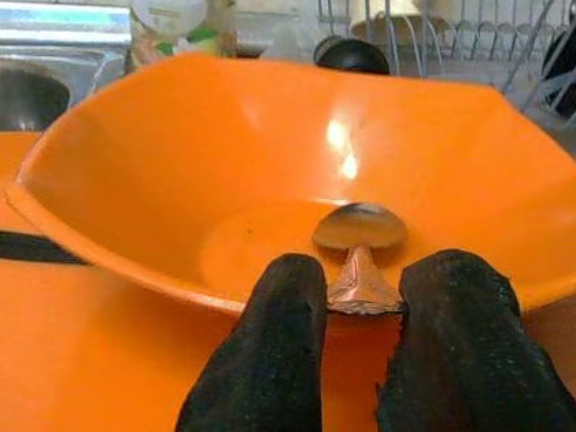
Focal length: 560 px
Question: Which of these is closer to the viewer: the point at <114, 269> or the point at <285, 117>?
Answer: point at <114, 269>

Question: How far away from the viewer does the point at <55, 229> sit in cm?
Answer: 14.5

Question: What is the distance between the camera and the point at <19, 41> in cm?
Answer: 49.3

Question: depth check: the point at <139, 168> vs the point at <203, 394>, which is farther
Answer: point at <139, 168>

